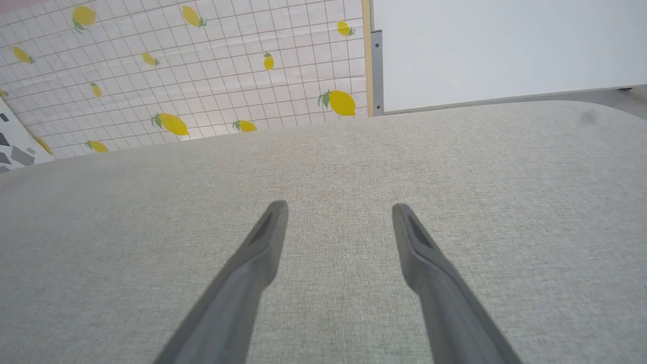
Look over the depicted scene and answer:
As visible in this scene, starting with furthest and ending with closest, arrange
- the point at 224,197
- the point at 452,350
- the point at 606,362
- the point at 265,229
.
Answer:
the point at 224,197, the point at 606,362, the point at 265,229, the point at 452,350

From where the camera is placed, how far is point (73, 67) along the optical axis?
75.5 cm

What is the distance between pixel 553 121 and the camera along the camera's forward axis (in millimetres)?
292

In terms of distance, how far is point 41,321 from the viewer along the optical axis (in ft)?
0.55

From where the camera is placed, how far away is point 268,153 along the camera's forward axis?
0.31 m

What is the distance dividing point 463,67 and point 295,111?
57.5 cm

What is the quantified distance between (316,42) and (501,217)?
2.136ft

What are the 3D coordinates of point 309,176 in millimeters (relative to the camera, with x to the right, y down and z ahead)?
(-14, -5, 257)

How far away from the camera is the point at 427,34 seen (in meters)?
0.81

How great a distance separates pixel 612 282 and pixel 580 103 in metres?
0.31

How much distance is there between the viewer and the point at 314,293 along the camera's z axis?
0.16m

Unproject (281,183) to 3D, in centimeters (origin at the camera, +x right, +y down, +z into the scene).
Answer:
(-4.0, 0.2, 25.4)

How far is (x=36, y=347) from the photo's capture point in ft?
0.50

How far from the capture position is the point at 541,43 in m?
0.80

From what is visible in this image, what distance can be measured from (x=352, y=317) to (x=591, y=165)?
24.9 cm

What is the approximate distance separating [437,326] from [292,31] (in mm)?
749

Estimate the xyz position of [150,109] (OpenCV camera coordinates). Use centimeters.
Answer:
(-53.9, -22.6, 82.6)

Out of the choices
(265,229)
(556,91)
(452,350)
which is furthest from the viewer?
(556,91)

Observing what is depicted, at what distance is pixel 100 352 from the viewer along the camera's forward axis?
14.8cm

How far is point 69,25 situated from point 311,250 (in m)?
0.96

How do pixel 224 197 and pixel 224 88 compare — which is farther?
pixel 224 88

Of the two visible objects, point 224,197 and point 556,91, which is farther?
point 556,91

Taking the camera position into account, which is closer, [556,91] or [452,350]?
[452,350]
